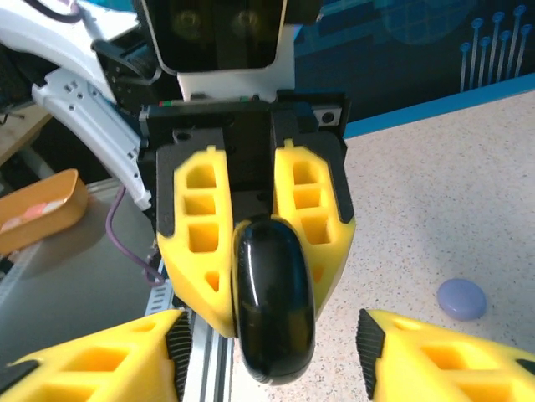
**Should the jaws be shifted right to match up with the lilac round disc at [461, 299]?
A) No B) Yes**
B

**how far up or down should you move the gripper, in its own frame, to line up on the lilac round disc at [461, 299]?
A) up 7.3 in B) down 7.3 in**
B

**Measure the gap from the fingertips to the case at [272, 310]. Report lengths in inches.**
0.7 in.

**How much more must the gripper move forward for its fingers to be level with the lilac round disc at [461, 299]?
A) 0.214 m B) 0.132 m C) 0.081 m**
A

